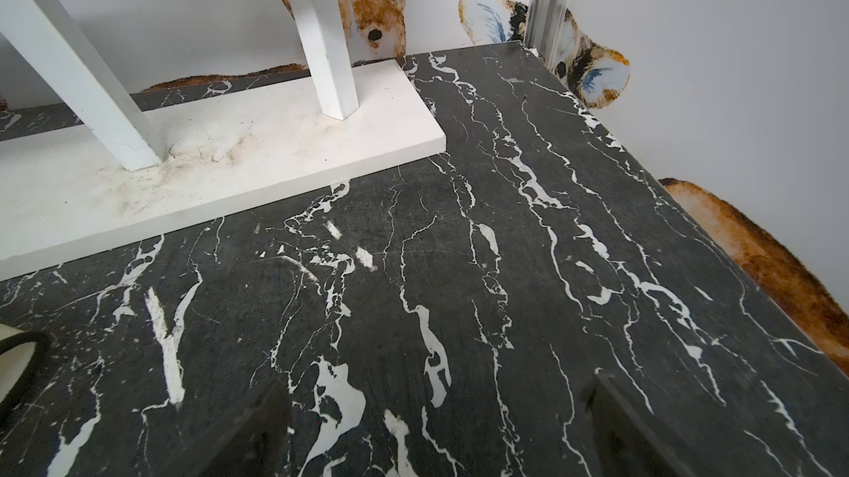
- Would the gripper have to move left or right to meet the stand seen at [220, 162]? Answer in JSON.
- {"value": "left"}
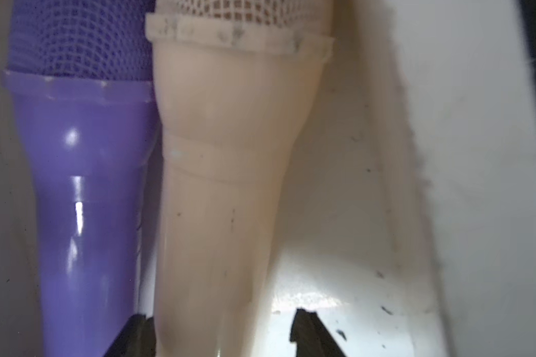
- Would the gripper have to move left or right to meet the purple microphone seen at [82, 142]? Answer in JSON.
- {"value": "left"}
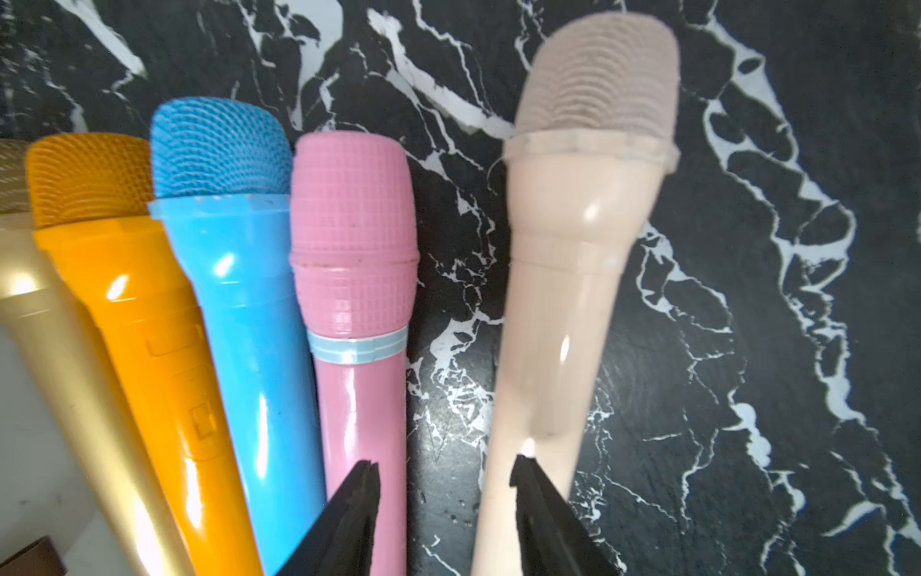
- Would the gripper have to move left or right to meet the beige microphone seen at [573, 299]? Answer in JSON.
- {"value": "right"}
